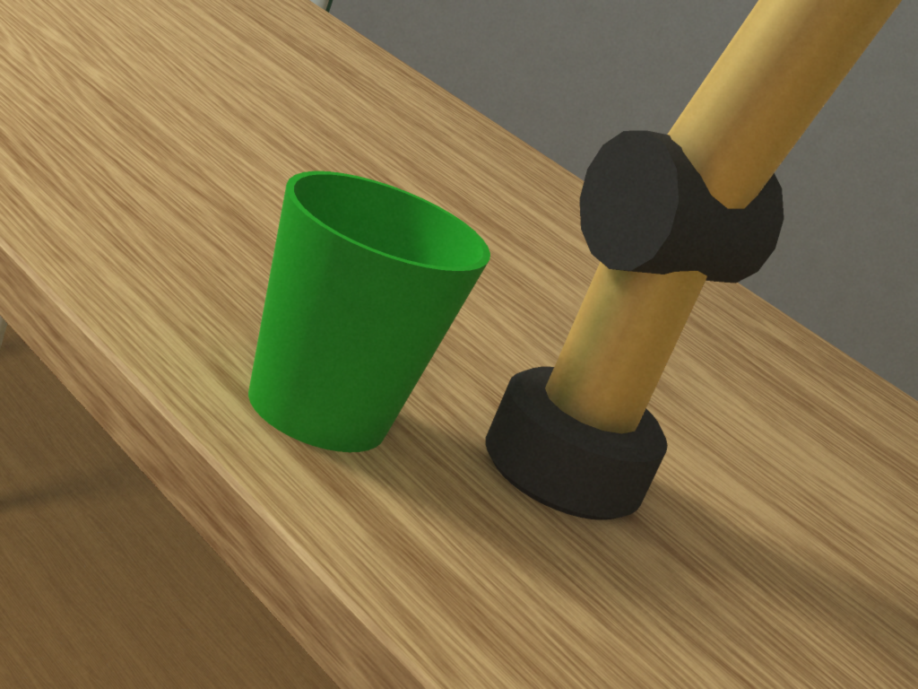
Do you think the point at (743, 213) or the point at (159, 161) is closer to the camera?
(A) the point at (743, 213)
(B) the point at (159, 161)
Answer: A
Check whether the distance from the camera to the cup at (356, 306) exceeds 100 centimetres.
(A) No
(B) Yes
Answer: A
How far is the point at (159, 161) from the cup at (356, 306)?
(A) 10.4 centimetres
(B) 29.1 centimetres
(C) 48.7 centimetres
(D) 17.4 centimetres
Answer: B
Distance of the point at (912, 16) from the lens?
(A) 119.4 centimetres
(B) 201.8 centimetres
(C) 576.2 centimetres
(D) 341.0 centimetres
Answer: D
